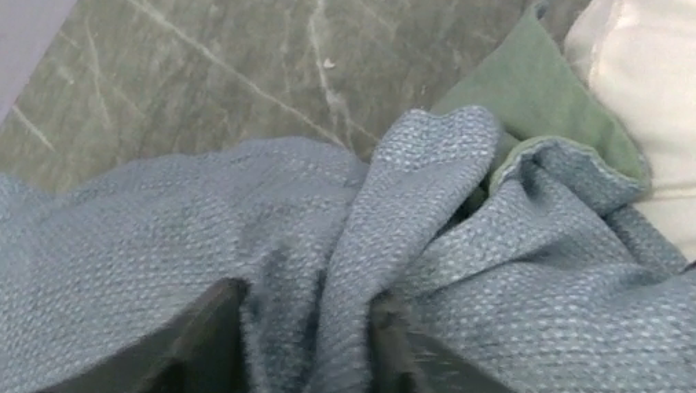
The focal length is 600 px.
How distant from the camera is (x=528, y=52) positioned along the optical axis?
233mm

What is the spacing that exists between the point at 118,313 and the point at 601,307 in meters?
0.12

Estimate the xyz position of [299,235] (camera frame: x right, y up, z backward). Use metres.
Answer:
(-0.013, -0.010, -0.151)

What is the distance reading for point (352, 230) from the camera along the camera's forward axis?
0.488 ft

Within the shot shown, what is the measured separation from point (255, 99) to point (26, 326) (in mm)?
359

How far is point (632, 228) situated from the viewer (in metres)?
0.18

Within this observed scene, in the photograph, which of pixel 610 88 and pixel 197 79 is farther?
pixel 197 79

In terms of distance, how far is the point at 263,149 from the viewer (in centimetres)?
20.9

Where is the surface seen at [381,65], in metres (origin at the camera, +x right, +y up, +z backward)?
(0.027, 0.107, -0.490)

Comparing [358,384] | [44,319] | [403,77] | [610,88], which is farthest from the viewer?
[403,77]

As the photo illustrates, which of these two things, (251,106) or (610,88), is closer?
(610,88)

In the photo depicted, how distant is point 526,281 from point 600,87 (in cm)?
10.7

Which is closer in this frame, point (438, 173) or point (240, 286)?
point (240, 286)

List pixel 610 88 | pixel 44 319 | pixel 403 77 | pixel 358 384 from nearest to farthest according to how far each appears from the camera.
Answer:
1. pixel 358 384
2. pixel 44 319
3. pixel 610 88
4. pixel 403 77

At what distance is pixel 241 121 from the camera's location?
488 millimetres

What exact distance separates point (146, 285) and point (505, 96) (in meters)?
0.15

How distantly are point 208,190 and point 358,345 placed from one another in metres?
0.07

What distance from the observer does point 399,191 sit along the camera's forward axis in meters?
0.16

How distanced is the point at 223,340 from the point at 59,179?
429mm

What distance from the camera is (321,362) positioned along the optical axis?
131 mm

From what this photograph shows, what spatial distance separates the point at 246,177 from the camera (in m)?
0.18

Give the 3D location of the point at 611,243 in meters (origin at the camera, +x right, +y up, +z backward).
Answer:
(0.073, -0.013, -0.168)

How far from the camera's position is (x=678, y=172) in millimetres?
192
